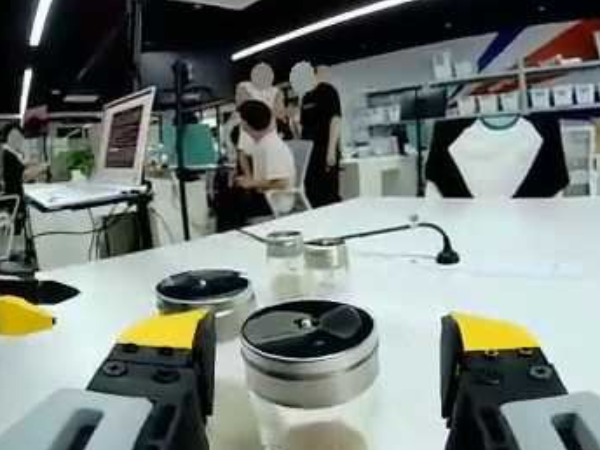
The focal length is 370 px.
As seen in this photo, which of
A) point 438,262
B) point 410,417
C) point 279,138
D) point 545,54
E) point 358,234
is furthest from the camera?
point 545,54

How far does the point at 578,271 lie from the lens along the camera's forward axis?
39.3 centimetres

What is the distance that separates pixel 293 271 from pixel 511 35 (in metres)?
5.146

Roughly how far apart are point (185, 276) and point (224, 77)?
7.279 feet

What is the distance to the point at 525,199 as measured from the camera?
3.005 ft

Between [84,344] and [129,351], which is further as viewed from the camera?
[84,344]

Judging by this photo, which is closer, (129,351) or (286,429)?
(129,351)

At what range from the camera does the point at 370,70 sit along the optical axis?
17.516ft

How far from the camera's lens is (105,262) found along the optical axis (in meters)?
0.639

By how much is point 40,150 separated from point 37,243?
7.803 ft

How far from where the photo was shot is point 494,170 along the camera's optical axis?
40.53 inches

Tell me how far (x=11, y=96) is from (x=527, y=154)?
5.532m

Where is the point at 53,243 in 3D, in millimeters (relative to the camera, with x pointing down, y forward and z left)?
(167, 1682, 1331)

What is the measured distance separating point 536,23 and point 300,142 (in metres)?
3.855

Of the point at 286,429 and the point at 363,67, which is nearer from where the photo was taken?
the point at 286,429

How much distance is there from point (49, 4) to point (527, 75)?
557.5 centimetres

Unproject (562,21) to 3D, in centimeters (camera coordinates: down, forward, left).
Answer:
(-247.1, 333.3, -342.3)

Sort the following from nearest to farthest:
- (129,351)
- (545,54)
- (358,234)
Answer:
(129,351) → (358,234) → (545,54)

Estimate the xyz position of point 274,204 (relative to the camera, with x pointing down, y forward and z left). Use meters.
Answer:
(-0.128, 2.388, 0.164)

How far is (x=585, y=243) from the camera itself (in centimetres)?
48.2

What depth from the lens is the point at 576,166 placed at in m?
1.937

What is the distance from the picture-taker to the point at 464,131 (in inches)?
43.47

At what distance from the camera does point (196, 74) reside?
2.043m
